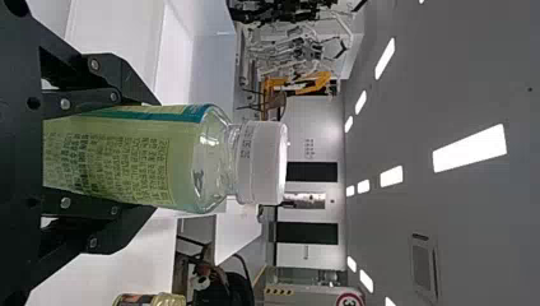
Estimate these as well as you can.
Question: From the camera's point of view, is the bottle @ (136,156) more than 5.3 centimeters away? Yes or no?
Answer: yes

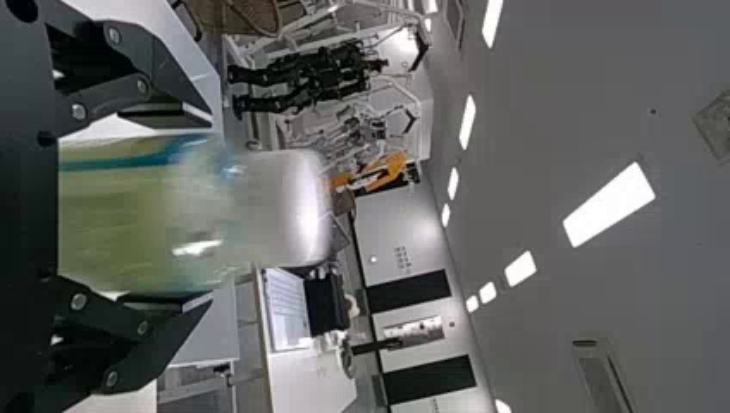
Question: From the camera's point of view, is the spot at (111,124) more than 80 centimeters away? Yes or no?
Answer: no

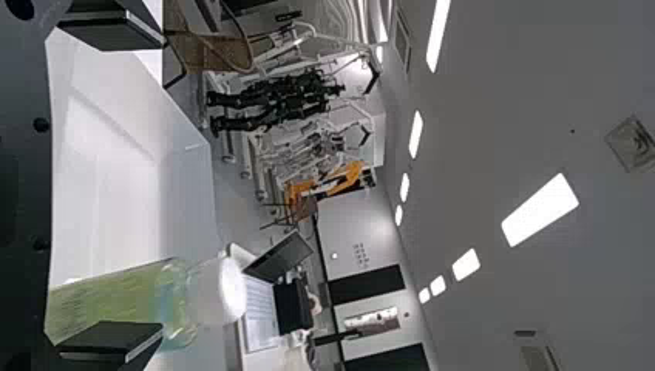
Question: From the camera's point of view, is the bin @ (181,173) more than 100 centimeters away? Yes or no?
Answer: no

